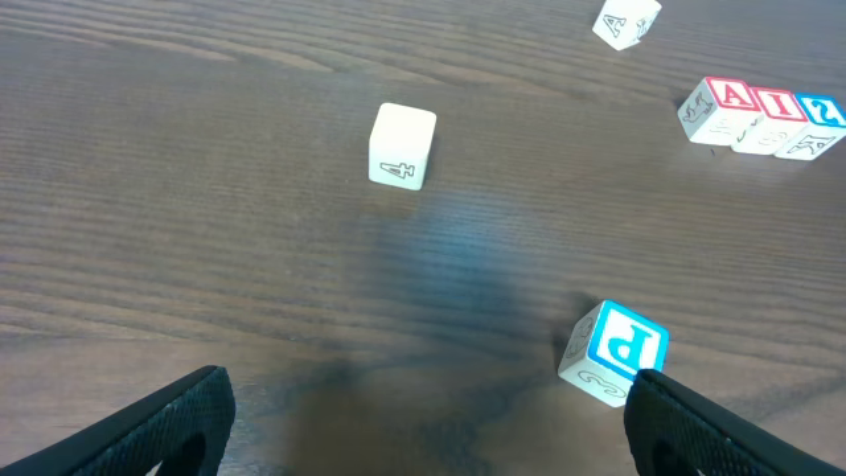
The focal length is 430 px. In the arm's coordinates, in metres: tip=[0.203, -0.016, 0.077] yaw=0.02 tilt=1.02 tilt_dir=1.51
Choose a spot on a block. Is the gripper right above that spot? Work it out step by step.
Block: at (617, 343)
Going straight down, the gripper lands at: (393, 441)
Error right in the image ≈ 0.086 m
Error up in the image ≈ 0.033 m
Image right, in the arm's axes = (cos(yaw), sin(yaw)) = (cos(0.02), sin(0.02)) = (1.000, 0.020)
Image up, in the arm's axes = (-sin(yaw), cos(yaw)) = (-0.020, 1.000)
Move = error right × image right + error up × image up = 0.086 × (1.000, 0.020) + 0.033 × (-0.020, 1.000) = (0.085, 0.035) m
Goal = tip + move = (0.203, -0.016) + (0.085, 0.035) = (0.288, 0.019) m
Distance to move = √(0.085² + 0.035²) = 0.092 m
Lined up (within 0.02 m)? 0.092 ≥ 0.02, so no
